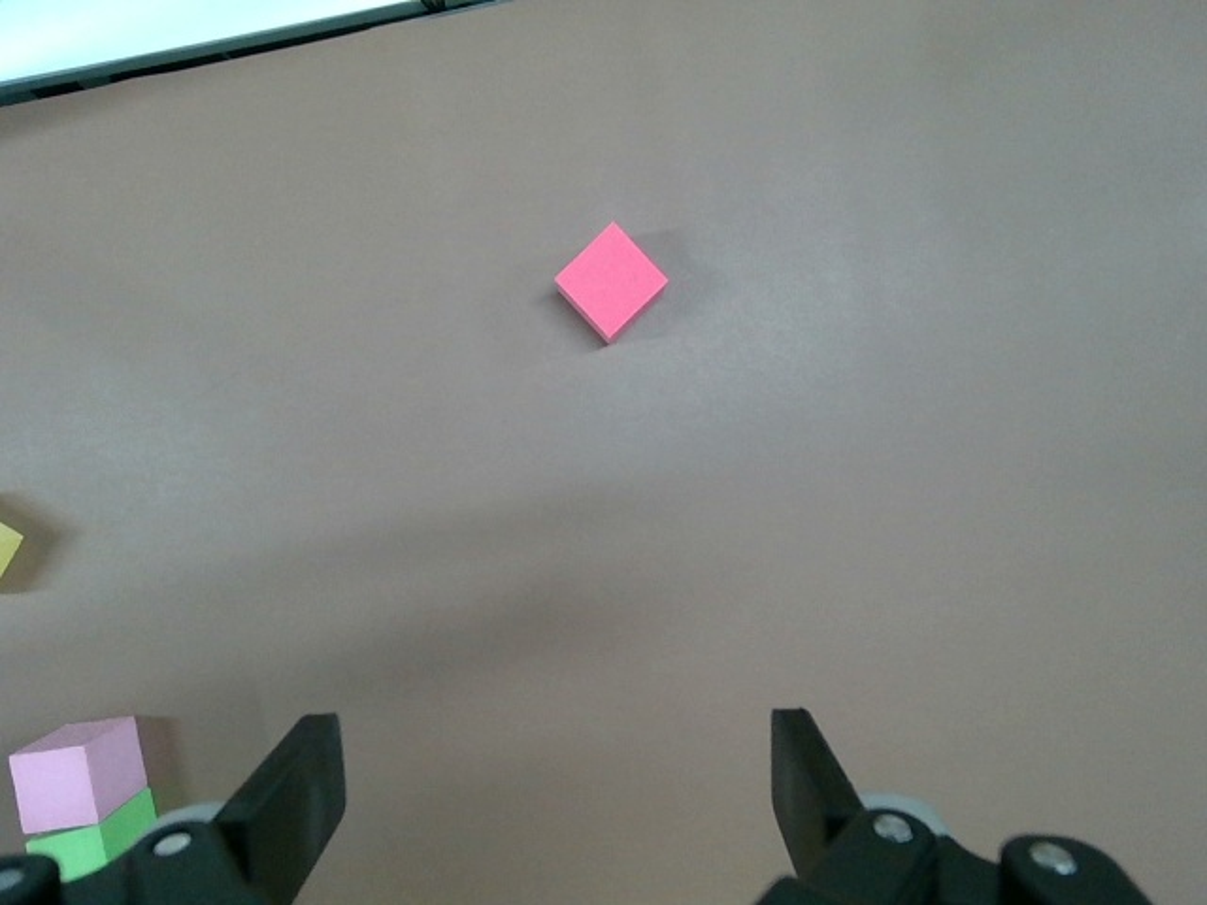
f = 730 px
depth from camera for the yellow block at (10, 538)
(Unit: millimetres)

591 mm

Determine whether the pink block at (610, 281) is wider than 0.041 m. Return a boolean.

True

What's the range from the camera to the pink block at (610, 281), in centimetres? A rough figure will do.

53 cm

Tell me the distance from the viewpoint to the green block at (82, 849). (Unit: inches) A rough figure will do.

22 in

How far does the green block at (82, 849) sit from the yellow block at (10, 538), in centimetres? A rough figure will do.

25 cm

